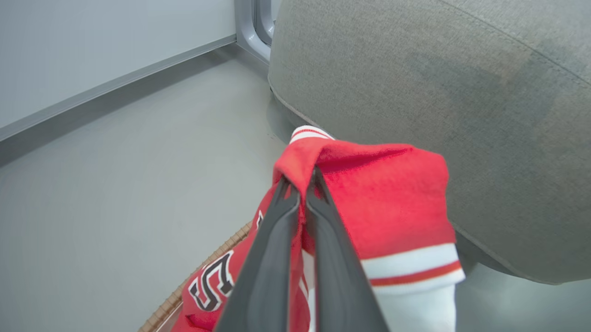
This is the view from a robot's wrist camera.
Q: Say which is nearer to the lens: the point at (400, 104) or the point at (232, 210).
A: The point at (400, 104)
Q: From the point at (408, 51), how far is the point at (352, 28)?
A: About 6.9 centimetres
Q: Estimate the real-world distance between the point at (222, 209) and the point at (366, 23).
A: About 34.6 centimetres
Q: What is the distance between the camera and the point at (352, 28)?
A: About 25.4 centimetres
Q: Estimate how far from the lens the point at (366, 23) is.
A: About 24.5 centimetres
